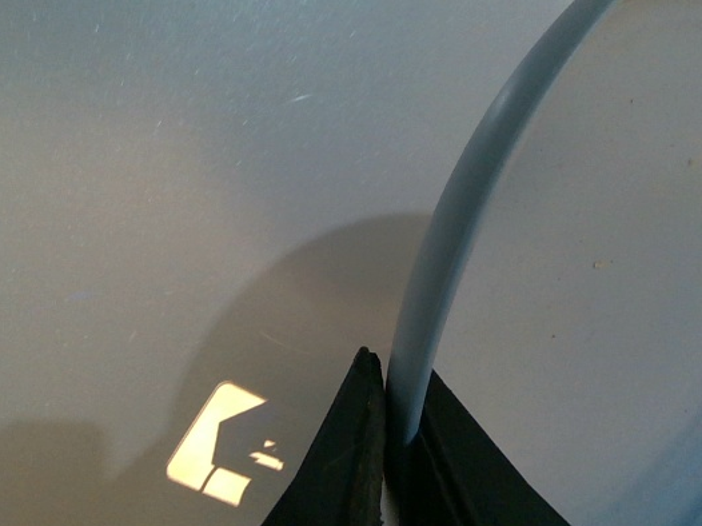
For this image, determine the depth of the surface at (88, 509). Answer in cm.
20.3 centimetres.
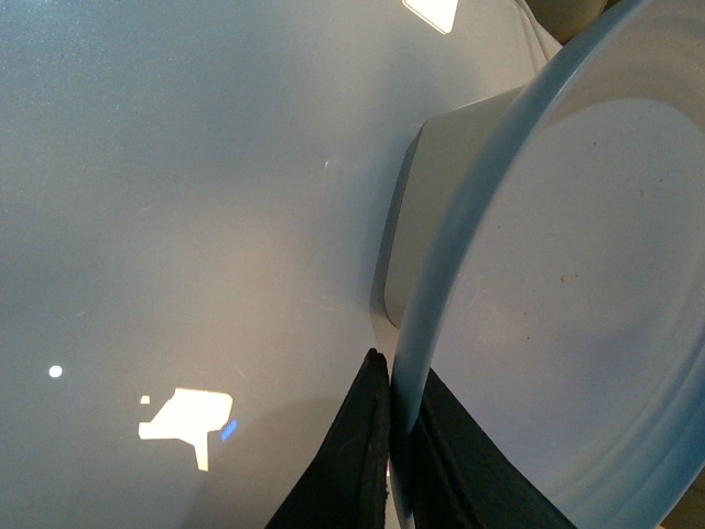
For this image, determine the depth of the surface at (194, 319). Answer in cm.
36.6 centimetres.
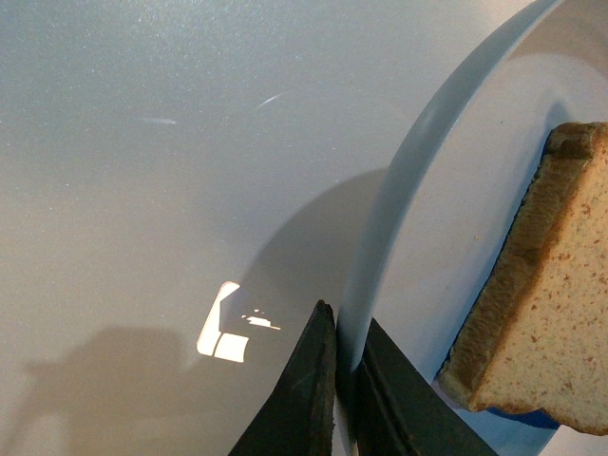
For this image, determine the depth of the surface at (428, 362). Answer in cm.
14.1 centimetres.
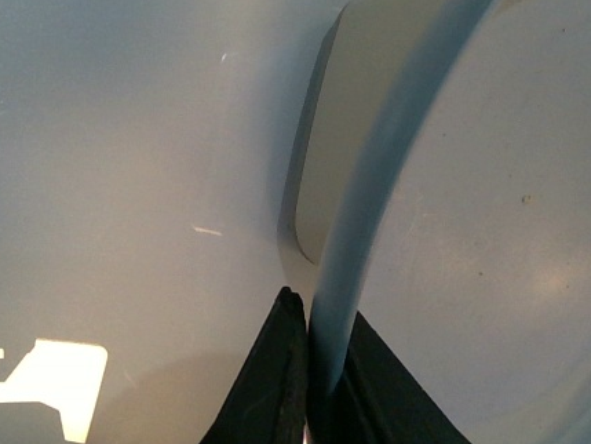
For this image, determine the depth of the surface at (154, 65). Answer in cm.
38.9 centimetres.
